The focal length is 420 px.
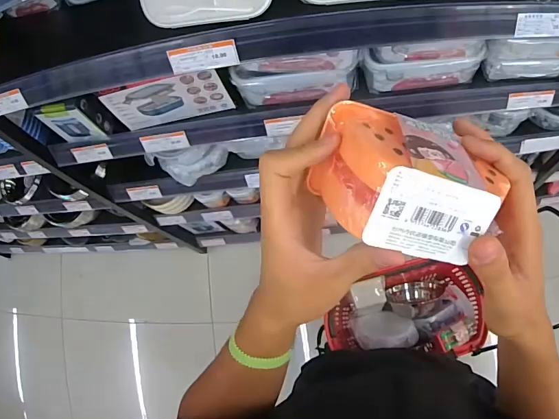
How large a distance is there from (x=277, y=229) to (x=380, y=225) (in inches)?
2.75

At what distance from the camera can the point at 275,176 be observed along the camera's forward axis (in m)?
0.257

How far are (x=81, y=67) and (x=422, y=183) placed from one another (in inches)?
23.45

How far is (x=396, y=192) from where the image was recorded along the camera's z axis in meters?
0.213

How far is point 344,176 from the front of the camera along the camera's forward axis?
0.240 m

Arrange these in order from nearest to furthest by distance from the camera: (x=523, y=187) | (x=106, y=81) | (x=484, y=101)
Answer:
(x=523, y=187) < (x=106, y=81) < (x=484, y=101)

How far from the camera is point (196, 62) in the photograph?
52.9cm

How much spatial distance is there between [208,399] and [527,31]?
0.588 m

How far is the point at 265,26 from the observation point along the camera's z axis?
0.490 meters

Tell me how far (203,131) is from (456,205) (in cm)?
60.5

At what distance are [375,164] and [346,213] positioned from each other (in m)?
0.033

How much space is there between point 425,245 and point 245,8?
1.285 feet

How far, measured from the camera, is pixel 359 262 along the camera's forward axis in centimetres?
24.8

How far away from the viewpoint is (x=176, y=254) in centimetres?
162.3

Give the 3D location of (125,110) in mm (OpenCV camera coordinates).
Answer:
(-279, -159, 696)

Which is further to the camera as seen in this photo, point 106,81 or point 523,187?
point 106,81

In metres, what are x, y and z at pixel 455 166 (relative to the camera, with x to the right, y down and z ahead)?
(0.098, -0.023, 0.222)

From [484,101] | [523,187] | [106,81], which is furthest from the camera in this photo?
[484,101]

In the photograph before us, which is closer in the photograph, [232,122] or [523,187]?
[523,187]

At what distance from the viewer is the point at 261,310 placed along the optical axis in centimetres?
31.5

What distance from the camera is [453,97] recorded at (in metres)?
0.688

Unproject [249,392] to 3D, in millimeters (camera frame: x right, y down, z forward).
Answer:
(-37, 172, 372)
